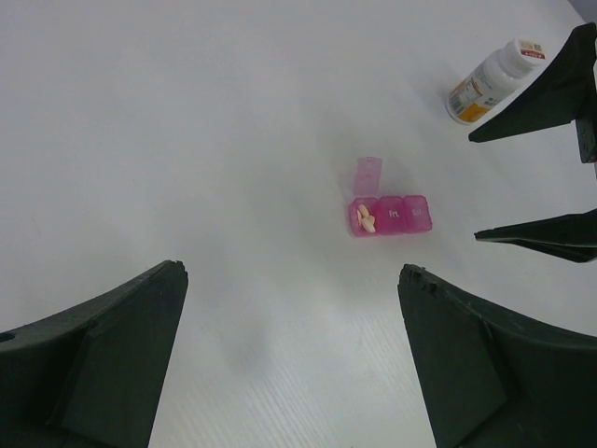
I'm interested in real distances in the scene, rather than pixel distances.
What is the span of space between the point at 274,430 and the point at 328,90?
358mm

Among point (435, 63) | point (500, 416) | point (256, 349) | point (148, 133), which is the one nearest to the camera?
point (500, 416)

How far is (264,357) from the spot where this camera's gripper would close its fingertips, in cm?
19.9

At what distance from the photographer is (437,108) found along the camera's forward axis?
46.4cm

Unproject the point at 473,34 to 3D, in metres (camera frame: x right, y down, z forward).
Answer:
(0.253, -0.279, 0.527)

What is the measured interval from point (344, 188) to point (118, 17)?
0.304 m

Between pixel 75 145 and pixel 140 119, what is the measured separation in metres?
0.064

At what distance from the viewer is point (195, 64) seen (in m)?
0.393

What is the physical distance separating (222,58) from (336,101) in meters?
0.136

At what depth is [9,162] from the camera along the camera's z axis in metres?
0.316

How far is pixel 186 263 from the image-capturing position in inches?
12.93

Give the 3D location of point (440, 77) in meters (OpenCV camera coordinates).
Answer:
(0.187, -0.196, 0.482)

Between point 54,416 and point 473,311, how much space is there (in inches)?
3.75

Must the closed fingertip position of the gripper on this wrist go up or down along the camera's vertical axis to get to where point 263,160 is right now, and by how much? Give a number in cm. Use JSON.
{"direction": "up", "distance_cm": 8.6}

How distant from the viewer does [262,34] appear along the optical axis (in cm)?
42.9

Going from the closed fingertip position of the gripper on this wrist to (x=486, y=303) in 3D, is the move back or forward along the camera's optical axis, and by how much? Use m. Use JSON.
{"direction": "back", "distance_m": 0.049}

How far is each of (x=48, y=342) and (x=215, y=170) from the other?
0.304m

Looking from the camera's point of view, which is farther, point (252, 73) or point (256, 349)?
point (252, 73)

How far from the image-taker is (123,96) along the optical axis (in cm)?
36.1

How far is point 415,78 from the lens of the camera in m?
0.470

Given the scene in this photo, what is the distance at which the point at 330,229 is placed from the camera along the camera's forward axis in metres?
0.375

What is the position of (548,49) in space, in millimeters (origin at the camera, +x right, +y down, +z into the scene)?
(388, -274, 563)

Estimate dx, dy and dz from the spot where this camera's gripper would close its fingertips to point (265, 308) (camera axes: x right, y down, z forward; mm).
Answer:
(-28, 57, 185)

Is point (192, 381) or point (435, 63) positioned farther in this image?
point (435, 63)

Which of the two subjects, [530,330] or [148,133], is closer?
[530,330]

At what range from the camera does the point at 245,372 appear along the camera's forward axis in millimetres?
314

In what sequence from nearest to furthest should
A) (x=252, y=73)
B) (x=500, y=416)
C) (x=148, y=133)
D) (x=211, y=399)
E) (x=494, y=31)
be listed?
1. (x=500, y=416)
2. (x=211, y=399)
3. (x=148, y=133)
4. (x=252, y=73)
5. (x=494, y=31)
